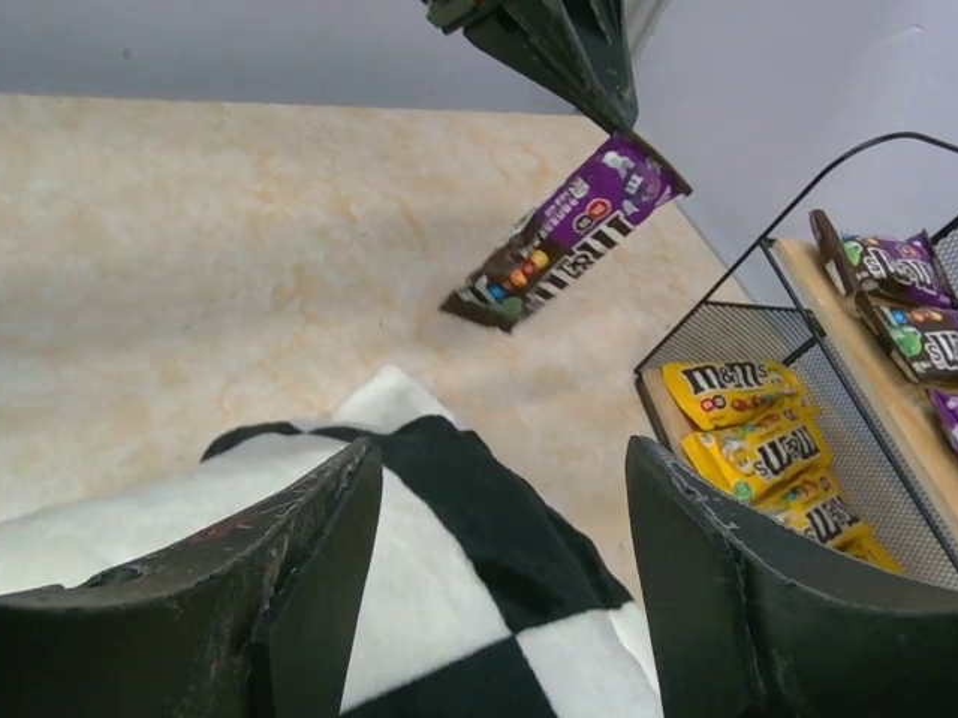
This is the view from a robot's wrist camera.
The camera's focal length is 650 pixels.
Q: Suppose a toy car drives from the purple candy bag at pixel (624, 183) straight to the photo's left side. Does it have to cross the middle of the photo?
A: Yes.
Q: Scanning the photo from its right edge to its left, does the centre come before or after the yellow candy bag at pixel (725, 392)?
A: After.
